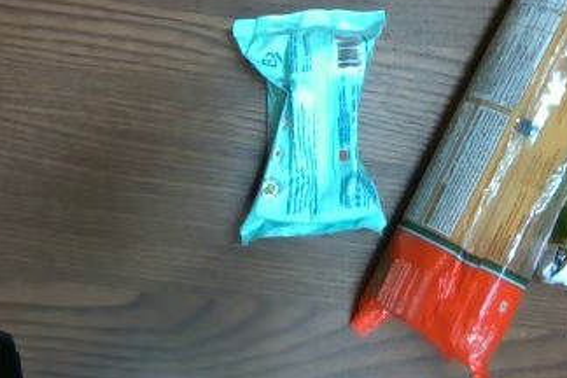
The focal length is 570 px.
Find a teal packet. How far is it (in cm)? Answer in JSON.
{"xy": [305, 48], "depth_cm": 30.3}
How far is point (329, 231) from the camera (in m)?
0.314
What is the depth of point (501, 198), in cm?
30.1
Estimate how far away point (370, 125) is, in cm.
34.0
